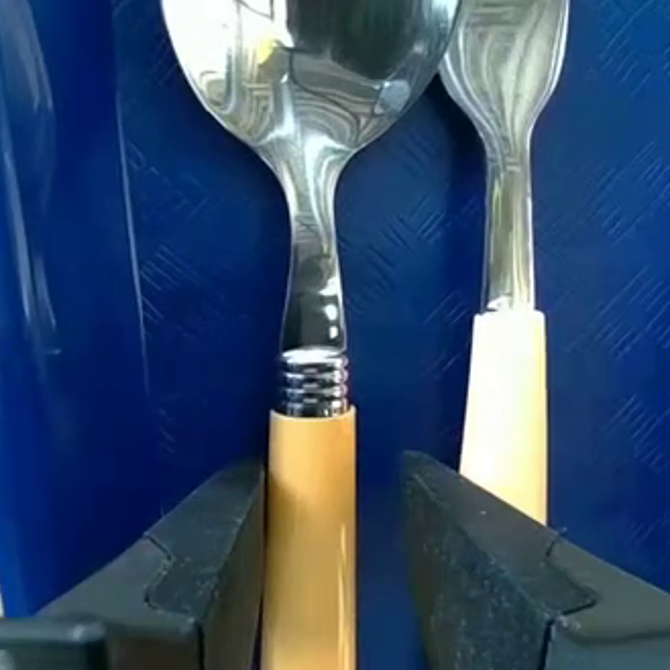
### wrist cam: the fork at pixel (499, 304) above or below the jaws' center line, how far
Up: 3.1 cm

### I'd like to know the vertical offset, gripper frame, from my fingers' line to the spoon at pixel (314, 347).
Up: 2.6 cm

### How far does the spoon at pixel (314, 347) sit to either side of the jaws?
Left: 0.5 cm

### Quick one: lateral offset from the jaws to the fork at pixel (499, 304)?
Right: 2.3 cm

